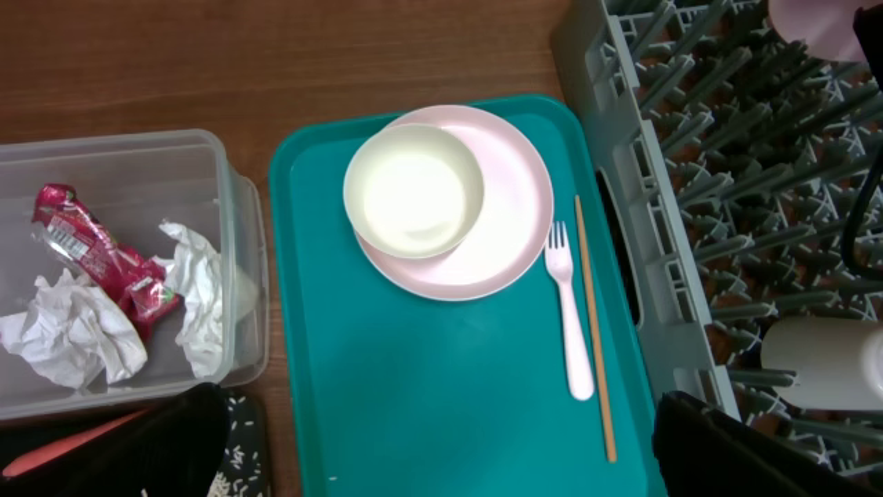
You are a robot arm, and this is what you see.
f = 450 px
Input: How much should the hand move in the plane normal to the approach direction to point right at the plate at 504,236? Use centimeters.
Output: Right by 5.7 centimeters and down by 10.1 centimeters
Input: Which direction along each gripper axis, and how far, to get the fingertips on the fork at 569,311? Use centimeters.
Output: Right by 11.3 centimeters, down by 15.4 centimeters and forward by 26.6 centimeters
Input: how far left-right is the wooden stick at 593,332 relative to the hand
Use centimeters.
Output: Right by 13.7 centimeters
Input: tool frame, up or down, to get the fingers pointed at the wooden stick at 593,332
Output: Down
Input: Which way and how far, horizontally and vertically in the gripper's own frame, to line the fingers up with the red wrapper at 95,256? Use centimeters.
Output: Left by 27.5 centimeters and down by 8.7 centimeters
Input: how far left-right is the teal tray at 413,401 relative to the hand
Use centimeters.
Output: Left by 2.6 centimeters
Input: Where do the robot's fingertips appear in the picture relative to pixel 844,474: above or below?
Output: Above
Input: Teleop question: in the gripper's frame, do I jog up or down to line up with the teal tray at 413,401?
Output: Down
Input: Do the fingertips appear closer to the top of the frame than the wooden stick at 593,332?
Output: No
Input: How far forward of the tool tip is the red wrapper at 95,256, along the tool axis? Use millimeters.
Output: ~242 millimeters
